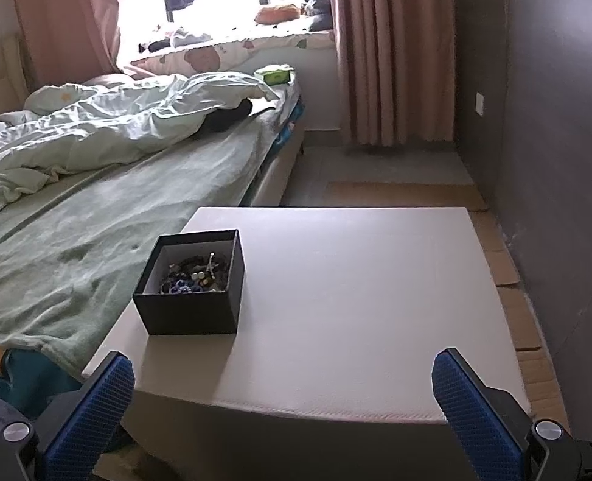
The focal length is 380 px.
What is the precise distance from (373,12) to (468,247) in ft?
4.966

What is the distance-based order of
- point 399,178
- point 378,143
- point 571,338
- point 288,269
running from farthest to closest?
point 378,143 → point 399,178 → point 571,338 → point 288,269

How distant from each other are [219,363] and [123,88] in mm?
1397

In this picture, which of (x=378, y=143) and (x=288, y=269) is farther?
(x=378, y=143)

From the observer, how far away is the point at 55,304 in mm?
440

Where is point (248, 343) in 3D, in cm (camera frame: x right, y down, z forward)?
(-4.8, 10.6, 37.2)

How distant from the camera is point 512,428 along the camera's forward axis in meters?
0.067

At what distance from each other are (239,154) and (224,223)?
1.203 ft

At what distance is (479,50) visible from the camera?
128.4 cm

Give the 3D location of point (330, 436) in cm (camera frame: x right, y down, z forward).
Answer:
(3.2, 17.1, 29.6)

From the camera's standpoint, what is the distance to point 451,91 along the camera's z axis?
5.523 ft

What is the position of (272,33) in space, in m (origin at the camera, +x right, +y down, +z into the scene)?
(-0.125, -1.176, 1.891)

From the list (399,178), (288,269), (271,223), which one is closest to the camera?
(288,269)

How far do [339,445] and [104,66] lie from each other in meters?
2.268

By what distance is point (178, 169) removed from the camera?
0.812m

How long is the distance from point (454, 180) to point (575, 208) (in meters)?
0.935

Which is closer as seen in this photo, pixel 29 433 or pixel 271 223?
pixel 29 433

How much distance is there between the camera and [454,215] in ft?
1.755

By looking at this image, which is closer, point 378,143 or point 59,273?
point 59,273

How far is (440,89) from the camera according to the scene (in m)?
1.694

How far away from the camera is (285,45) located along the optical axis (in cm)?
179.8

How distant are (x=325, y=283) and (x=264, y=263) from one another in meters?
0.090

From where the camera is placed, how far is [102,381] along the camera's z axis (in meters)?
0.086
